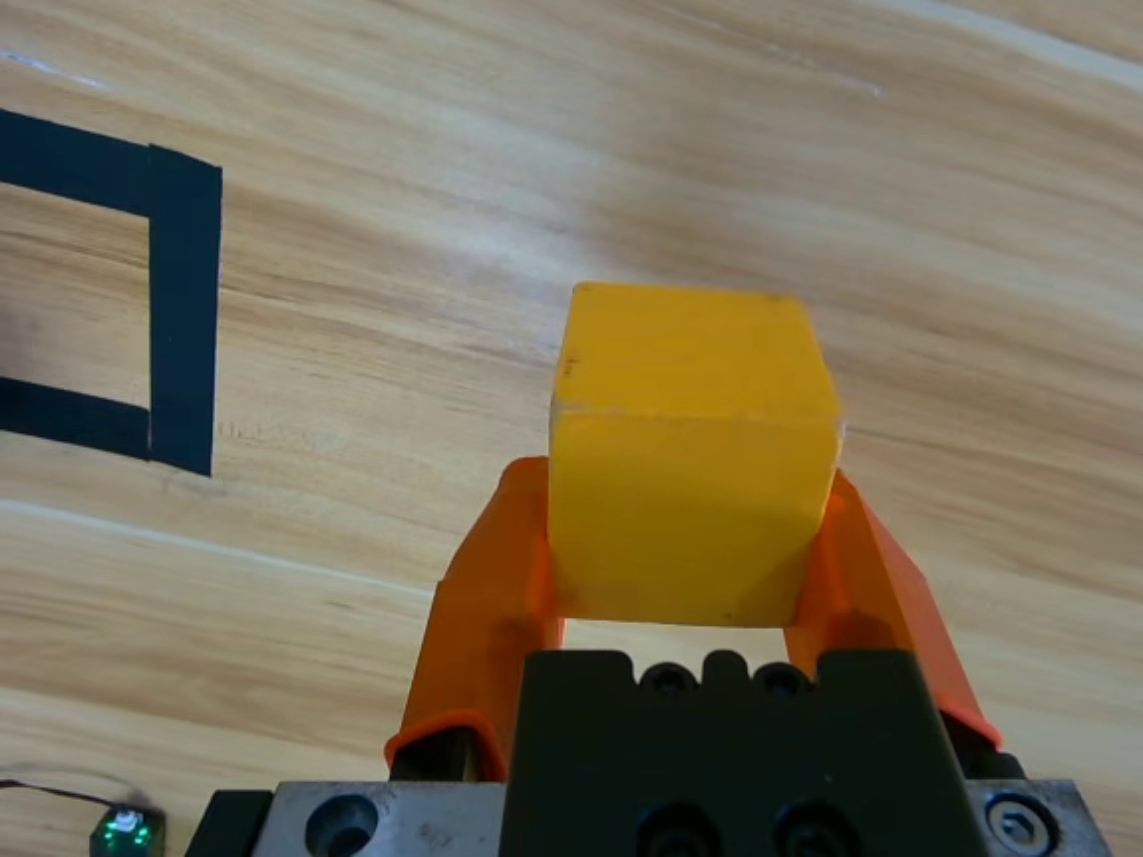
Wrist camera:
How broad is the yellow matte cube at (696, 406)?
Approx. 4.1 centimeters.
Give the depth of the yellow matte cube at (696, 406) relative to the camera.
Approx. 11.1 centimeters.
